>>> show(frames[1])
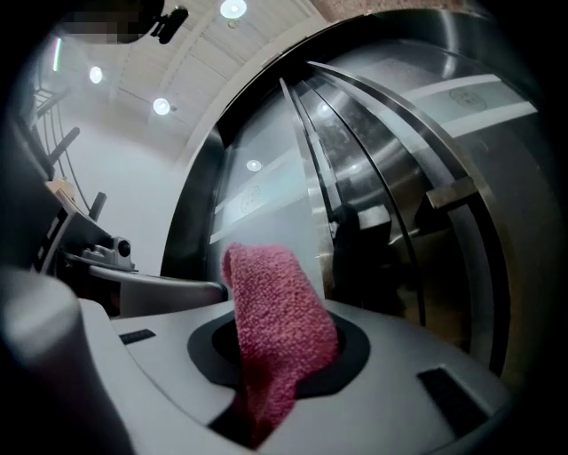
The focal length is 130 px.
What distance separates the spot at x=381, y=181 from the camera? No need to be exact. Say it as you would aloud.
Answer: twenty-two centimetres
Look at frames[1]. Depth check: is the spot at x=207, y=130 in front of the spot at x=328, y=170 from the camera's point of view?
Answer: no
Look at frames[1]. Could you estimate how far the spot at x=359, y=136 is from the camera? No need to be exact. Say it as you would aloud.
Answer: twenty-eight centimetres
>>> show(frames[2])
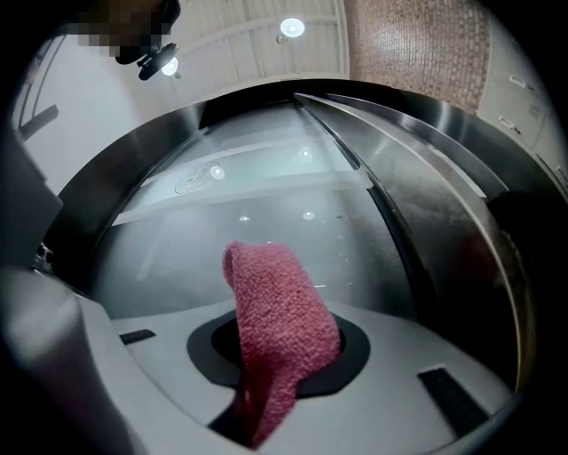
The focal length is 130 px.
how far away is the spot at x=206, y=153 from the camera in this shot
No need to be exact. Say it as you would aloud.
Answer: thirty-seven centimetres
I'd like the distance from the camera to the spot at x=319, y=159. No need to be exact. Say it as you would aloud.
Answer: twenty-three centimetres
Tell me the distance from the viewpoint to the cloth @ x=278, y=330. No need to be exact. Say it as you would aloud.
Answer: five centimetres
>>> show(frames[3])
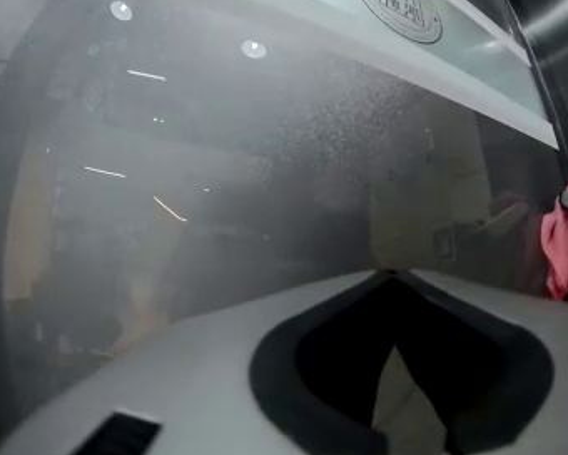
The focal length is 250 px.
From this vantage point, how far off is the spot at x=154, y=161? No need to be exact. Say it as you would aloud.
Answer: twelve centimetres
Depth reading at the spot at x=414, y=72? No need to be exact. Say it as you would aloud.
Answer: seventeen centimetres
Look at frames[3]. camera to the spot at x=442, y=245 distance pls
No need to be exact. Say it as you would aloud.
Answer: sixteen centimetres
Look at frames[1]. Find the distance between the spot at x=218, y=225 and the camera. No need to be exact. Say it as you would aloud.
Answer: sixty-seven centimetres
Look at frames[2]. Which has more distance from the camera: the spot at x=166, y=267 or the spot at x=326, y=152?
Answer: the spot at x=326, y=152
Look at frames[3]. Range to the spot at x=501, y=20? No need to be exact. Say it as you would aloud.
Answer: twenty-four centimetres
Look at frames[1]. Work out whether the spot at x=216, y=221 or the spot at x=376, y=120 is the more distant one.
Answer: the spot at x=216, y=221
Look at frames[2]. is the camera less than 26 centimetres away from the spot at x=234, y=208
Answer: yes
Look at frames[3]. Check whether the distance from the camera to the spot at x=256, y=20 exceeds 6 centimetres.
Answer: yes
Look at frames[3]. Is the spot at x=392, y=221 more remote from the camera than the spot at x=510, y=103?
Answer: no
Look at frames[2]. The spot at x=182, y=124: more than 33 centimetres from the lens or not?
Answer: yes
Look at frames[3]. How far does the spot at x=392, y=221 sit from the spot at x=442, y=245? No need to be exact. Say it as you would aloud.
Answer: five centimetres
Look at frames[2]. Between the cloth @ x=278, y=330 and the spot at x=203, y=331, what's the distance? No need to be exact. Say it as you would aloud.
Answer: four centimetres
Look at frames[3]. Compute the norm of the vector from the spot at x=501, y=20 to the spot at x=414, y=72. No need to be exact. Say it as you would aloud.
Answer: thirty-nine centimetres
